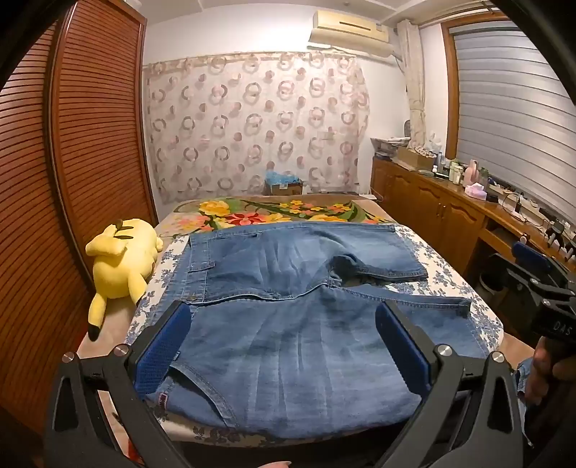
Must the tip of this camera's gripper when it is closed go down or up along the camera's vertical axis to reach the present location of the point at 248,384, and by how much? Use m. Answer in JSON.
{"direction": "down", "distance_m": 0.120}

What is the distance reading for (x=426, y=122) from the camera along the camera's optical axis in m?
1.592

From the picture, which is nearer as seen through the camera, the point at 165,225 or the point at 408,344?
the point at 408,344

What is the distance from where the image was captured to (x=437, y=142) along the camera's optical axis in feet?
4.975

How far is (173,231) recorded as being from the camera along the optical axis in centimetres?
102.4

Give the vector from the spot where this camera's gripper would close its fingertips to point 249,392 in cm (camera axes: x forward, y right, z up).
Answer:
(6.5, -3.4, -12.4)

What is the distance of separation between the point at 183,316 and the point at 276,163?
2.112 metres

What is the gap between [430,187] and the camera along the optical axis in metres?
1.355

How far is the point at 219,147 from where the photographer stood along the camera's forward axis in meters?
1.905

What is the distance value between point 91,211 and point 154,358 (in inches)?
36.00

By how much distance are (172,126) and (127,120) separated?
1041mm

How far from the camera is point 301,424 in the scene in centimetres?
16.3

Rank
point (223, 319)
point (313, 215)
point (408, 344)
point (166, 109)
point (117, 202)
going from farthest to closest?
point (166, 109), point (313, 215), point (117, 202), point (223, 319), point (408, 344)

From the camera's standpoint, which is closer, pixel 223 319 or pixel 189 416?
pixel 189 416

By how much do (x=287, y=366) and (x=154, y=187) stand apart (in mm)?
2326

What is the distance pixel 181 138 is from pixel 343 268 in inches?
81.08

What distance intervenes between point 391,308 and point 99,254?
0.735 m

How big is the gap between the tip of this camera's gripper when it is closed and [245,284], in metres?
0.239

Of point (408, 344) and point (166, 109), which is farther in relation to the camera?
point (166, 109)

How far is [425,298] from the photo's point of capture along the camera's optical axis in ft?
1.010

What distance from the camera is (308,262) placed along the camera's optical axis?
0.415 meters

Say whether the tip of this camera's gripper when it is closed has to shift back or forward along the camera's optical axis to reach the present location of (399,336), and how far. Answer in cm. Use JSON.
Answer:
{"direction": "back", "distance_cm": 5.1}

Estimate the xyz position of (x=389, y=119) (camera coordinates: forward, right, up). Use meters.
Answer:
(1.896, 1.141, 1.293)

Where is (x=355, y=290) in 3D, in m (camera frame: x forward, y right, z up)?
(0.326, 0.113, -0.075)

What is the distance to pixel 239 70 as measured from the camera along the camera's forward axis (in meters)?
1.554

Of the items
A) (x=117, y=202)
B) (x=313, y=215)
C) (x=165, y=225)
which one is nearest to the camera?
(x=117, y=202)

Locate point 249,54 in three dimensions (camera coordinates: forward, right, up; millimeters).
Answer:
(1480, -294, 1709)
